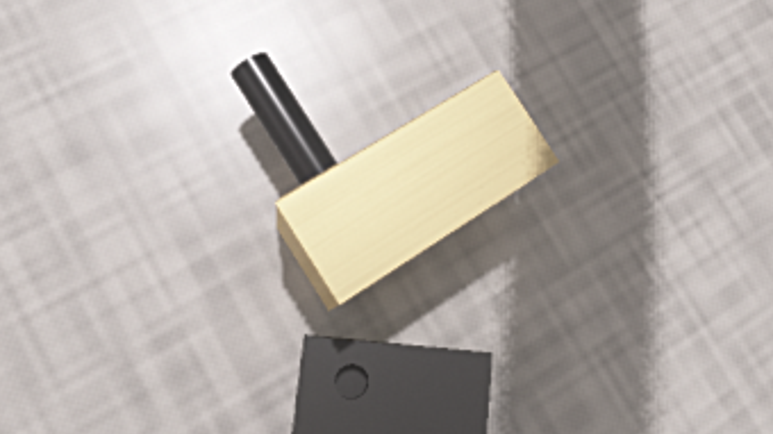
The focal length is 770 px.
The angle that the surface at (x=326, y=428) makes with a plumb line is 90°.
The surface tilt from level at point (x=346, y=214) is 0°.
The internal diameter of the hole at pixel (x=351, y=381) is 10 millimeters.
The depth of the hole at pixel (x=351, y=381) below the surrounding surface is 5 millimeters.
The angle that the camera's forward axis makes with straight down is 12°.
